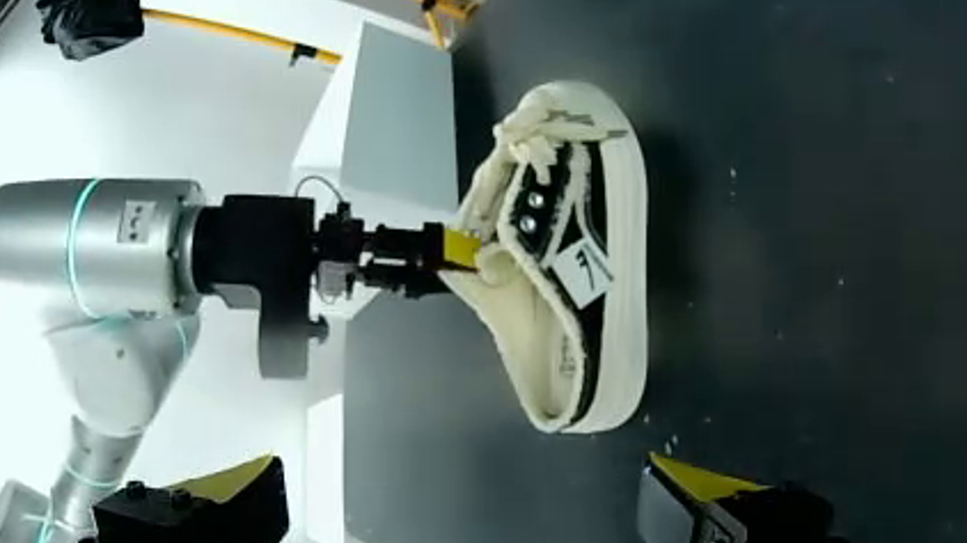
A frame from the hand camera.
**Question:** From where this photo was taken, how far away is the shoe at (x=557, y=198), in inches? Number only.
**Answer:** 11.1

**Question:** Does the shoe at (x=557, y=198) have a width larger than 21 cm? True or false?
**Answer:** False.

